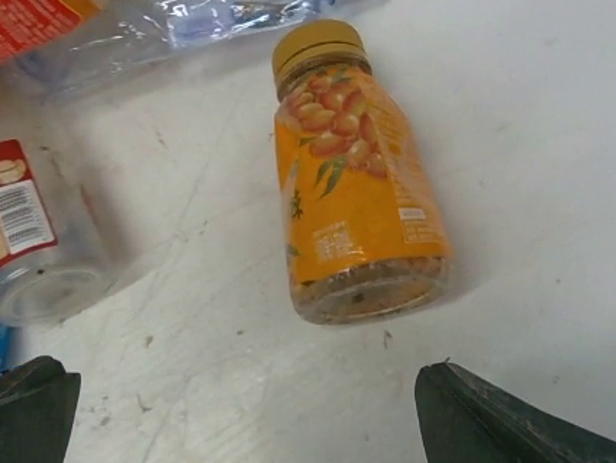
Should you shift left or right to be lined up with the bottle at (370, 253)?
=> right
How far in front of the tool tip does the bottle at (370, 253) sit along the tool axis, ignoring sideways offset?
=> 6.5 centimeters
Exercise: find the lateral displacement from the fingertips to the cap at (322, 38).
=> 3.0 centimeters to the right
If I'm looking through this camera, how far away is the cap at (322, 38)?
=> 25.7 centimeters
